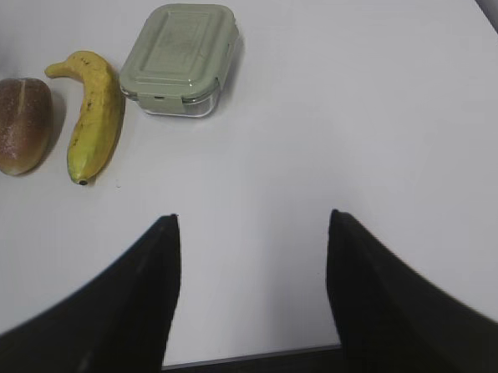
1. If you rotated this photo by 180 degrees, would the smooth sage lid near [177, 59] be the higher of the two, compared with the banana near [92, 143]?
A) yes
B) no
B) no
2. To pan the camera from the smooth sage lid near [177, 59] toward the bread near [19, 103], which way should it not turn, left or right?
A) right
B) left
A) right
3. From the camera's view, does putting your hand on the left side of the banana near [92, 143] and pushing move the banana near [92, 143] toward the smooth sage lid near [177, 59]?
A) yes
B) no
A) yes
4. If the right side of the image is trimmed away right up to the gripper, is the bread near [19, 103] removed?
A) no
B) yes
A) no
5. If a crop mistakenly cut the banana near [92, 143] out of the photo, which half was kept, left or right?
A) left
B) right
B) right
